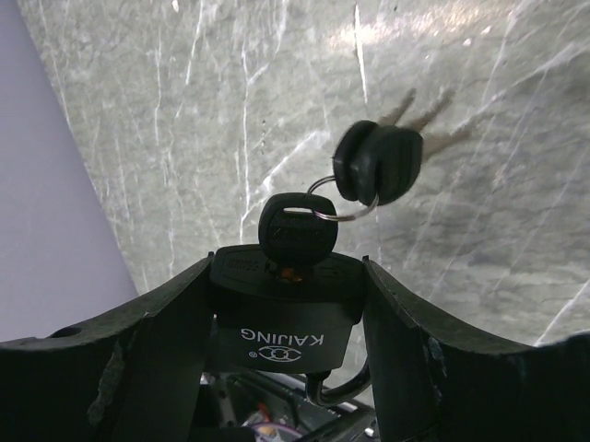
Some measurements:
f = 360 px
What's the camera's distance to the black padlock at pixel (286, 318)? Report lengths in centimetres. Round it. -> About 13 cm.
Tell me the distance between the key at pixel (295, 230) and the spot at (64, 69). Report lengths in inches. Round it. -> Just about 21 in.
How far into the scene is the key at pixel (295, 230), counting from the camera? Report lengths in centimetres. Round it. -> It's about 13 cm away.
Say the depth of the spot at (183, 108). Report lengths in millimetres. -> It's about 379 mm away.
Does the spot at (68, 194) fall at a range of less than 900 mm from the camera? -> yes
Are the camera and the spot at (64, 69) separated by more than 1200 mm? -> no
